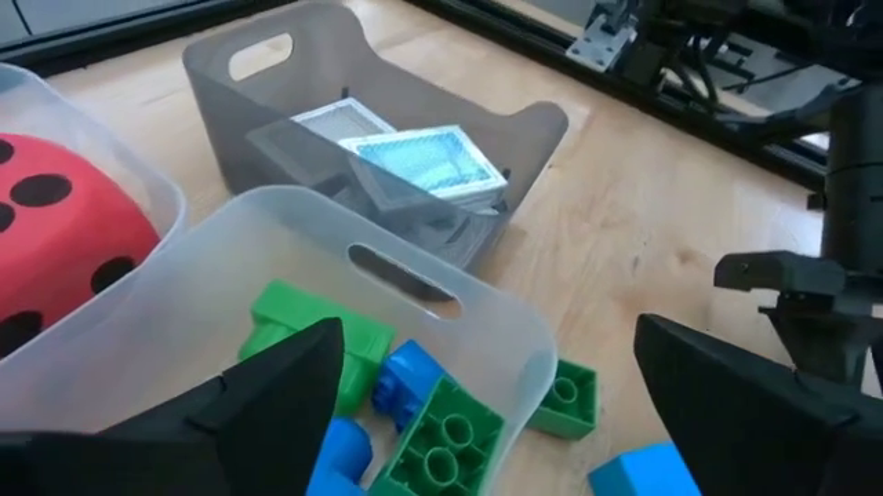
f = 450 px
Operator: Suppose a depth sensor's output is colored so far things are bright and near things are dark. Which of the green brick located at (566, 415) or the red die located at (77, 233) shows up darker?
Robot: the red die
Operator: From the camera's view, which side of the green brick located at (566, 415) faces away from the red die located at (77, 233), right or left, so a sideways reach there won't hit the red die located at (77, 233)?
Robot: right
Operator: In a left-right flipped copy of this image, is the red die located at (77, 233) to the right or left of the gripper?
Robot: right
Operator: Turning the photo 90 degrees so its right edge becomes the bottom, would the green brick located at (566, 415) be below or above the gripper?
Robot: below
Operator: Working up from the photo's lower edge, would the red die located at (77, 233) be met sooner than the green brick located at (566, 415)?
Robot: no
